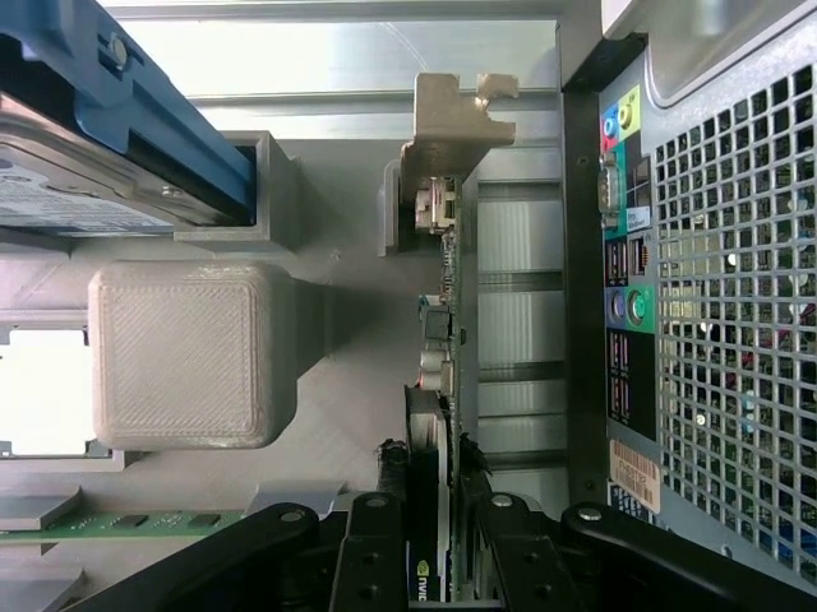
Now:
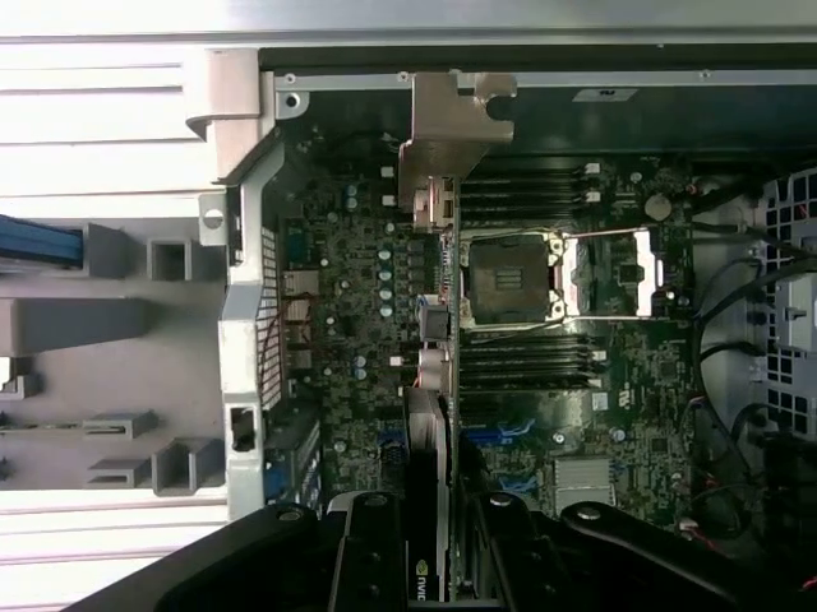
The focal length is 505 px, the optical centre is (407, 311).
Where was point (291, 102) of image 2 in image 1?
out of view
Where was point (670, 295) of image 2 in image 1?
out of view
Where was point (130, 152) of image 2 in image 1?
[306, 26]
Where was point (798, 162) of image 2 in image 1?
out of view
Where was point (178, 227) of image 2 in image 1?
[395, 158]
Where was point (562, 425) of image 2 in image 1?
out of view
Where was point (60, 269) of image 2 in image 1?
[210, 225]
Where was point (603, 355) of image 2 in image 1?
out of view
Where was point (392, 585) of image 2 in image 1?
on the gripper
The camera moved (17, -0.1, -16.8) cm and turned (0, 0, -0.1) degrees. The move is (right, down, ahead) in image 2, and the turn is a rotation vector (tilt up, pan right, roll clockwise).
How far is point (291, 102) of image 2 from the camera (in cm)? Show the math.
Same point in image 1: out of view, so can't triangulate
Depth ≈ 22.4 cm
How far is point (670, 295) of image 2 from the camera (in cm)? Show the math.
Same point in image 1: out of view, so can't triangulate
Depth ≈ 36.8 cm
